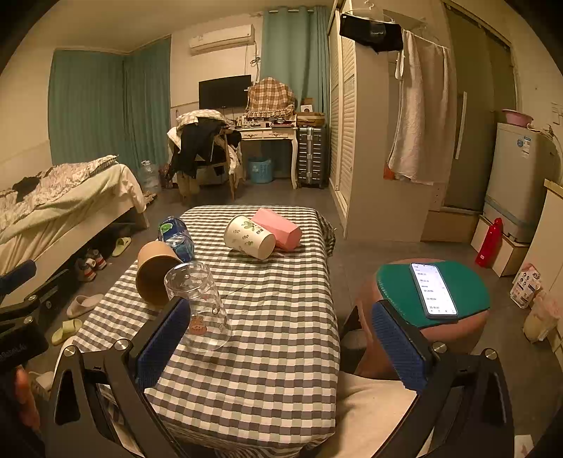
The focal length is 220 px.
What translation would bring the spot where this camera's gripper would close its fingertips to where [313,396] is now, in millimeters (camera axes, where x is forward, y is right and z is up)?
(49, 32, -130)

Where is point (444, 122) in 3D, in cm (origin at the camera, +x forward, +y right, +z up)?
(91.4, 100.4, 70.4)

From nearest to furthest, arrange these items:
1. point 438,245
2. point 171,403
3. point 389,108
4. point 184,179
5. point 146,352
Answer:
point 146,352 < point 171,403 < point 389,108 < point 438,245 < point 184,179

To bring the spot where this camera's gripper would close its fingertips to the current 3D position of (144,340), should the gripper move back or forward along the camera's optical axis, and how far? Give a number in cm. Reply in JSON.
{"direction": "back", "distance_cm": 6.4}

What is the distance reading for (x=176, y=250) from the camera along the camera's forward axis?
365 mm

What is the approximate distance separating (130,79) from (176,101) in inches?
46.76

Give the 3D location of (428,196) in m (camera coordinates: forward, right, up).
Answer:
(1.221, 1.010, 0.276)

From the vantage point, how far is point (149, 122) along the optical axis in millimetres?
2660

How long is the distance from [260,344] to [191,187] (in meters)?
2.08

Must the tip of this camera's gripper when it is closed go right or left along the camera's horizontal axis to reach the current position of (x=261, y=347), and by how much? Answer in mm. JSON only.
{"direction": "left", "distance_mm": 25}

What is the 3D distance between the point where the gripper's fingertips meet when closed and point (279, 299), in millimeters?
192

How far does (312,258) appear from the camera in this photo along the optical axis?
40.0 cm

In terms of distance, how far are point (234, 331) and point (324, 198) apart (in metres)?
2.05

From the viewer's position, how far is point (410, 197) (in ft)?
4.09

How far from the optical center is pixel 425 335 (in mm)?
284

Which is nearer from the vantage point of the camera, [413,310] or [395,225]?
[413,310]

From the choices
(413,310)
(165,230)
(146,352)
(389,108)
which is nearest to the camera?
(146,352)

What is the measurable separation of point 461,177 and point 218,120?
203.4cm

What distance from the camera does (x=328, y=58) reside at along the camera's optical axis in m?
1.96

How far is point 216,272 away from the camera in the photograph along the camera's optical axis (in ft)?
1.22

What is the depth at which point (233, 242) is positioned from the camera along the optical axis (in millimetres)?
401

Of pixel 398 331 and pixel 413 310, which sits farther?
pixel 413 310

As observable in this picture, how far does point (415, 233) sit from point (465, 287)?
1.19 metres

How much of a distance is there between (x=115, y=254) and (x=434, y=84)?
8.011 ft

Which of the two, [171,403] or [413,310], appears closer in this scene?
[171,403]

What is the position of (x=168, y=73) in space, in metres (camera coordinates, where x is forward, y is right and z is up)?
(2.233, -1.710, 2.457)

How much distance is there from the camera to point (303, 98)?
2.31 meters
